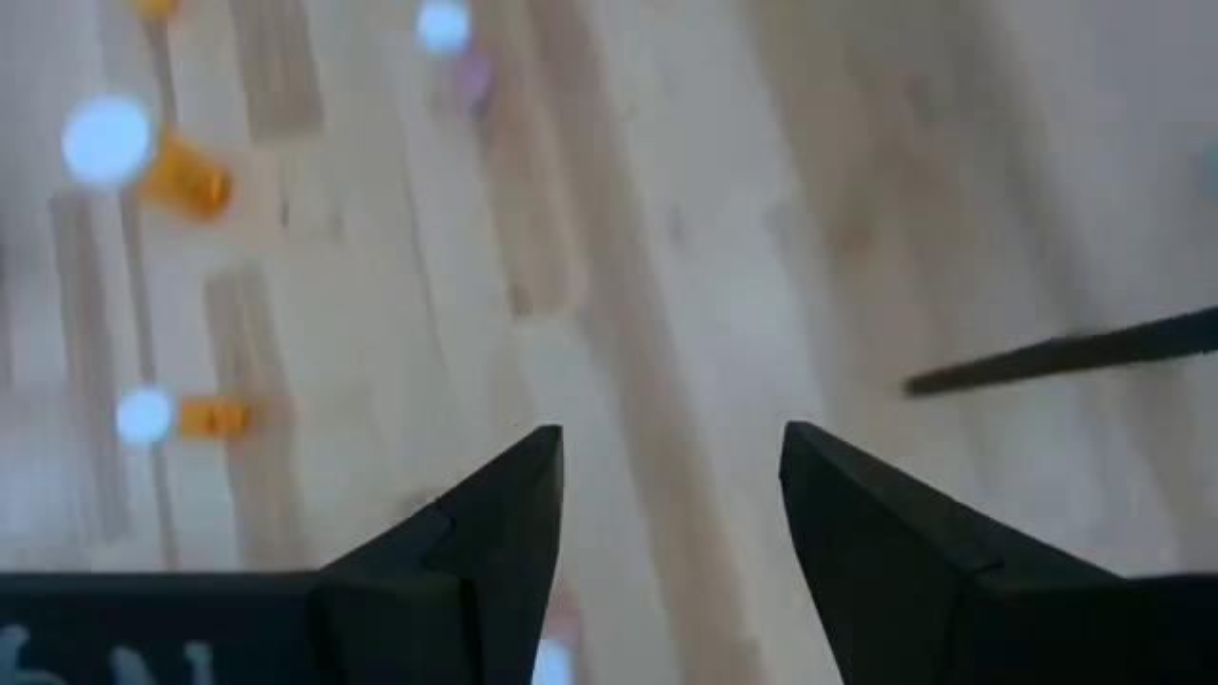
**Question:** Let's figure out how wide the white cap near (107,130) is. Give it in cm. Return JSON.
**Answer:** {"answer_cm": 4.6}

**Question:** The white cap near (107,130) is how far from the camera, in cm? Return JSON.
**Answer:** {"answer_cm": 30.5}

